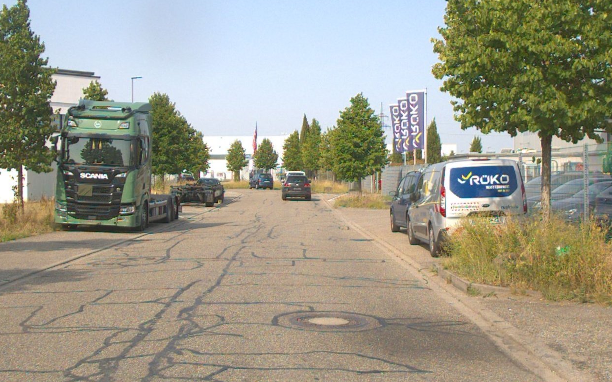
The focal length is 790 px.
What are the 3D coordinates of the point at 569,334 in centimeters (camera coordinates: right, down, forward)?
(253, 131, 761)

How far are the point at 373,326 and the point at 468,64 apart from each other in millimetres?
4159

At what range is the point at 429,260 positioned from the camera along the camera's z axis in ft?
47.9

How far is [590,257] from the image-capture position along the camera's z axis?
959 centimetres

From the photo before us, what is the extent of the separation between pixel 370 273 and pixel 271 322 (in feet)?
16.1

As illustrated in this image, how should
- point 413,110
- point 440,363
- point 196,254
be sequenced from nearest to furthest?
point 440,363, point 196,254, point 413,110

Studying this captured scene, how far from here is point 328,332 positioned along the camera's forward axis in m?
7.86

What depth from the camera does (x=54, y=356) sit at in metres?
6.79

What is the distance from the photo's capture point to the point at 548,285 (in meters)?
9.67

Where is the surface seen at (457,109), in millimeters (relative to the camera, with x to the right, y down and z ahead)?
(2212, -1126, 11501)

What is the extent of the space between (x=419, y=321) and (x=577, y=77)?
4.84 m

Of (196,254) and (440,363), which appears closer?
(440,363)

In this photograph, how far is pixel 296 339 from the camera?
7.42 m

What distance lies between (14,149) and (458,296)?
16253 millimetres

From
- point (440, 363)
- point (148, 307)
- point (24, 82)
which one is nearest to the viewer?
point (440, 363)

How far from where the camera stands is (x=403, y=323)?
27.6 ft

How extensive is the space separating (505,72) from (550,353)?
5.81 m

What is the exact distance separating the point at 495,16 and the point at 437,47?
1.64 m

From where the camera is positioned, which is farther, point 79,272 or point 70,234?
point 70,234

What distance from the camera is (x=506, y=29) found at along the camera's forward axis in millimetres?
10892

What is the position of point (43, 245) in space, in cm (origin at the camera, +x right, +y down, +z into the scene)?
(-614, 121, 1854)

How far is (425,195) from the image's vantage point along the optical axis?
14634mm
